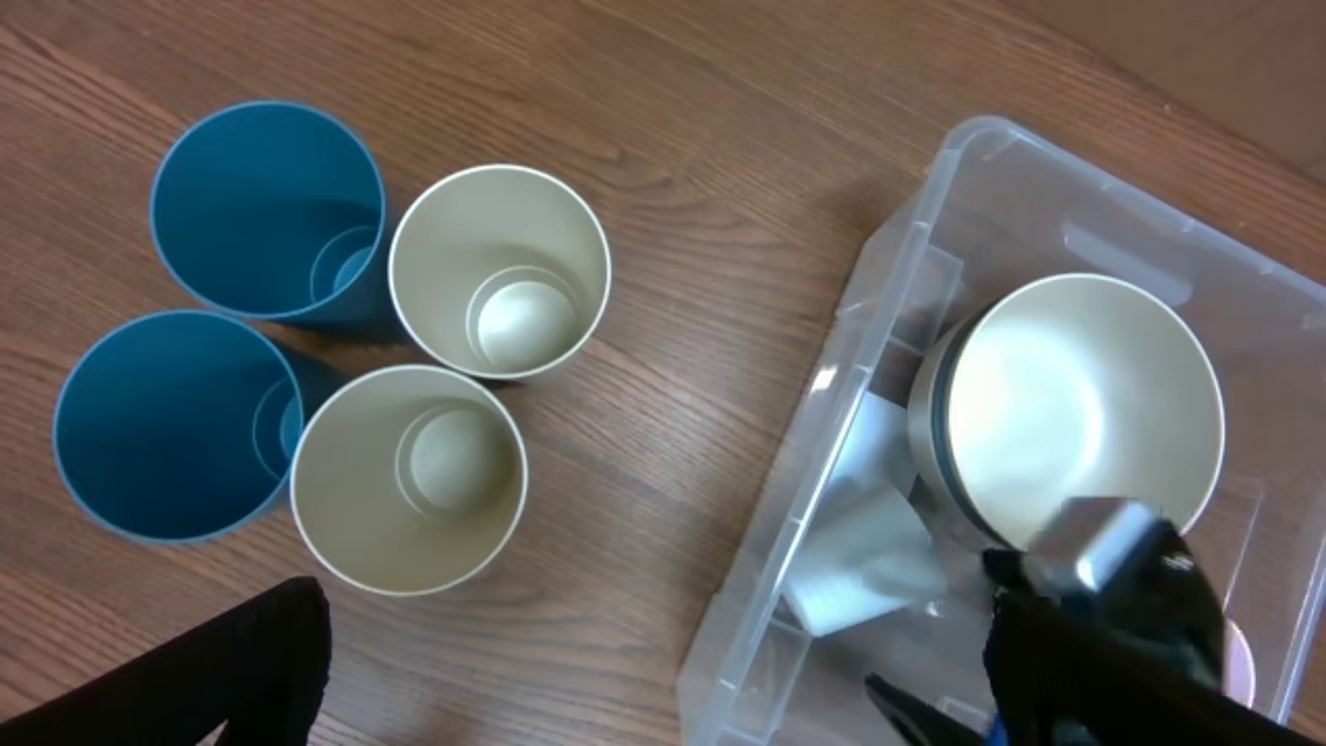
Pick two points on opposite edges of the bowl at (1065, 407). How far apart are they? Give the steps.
Real span ≈ 17.2 cm
Edge pixels: (909, 425), (1218, 393)
Span in pixels = sqrt((1218 - 909)^2 + (425 - 393)^2) = 311 px
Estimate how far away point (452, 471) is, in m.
0.42
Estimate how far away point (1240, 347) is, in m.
0.41
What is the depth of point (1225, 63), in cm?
47.6
